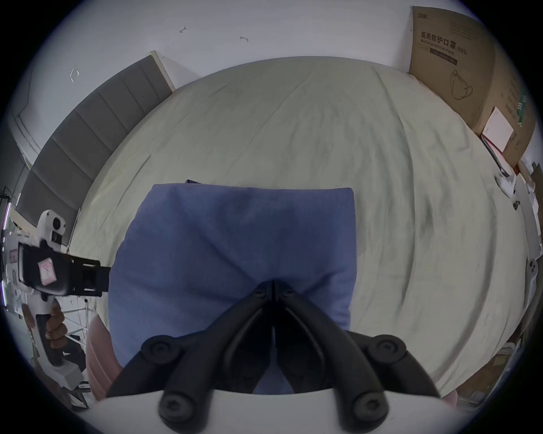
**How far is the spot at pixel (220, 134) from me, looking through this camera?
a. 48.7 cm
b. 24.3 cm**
b.

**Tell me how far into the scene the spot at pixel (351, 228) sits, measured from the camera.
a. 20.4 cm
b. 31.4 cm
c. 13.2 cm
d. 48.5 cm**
c.

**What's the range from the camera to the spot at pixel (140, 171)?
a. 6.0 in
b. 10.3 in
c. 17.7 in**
b.

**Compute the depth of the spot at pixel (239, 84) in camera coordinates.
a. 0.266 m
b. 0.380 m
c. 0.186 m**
b.

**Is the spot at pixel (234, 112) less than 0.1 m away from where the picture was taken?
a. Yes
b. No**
b.

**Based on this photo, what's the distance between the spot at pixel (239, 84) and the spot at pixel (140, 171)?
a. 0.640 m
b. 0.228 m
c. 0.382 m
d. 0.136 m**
c.

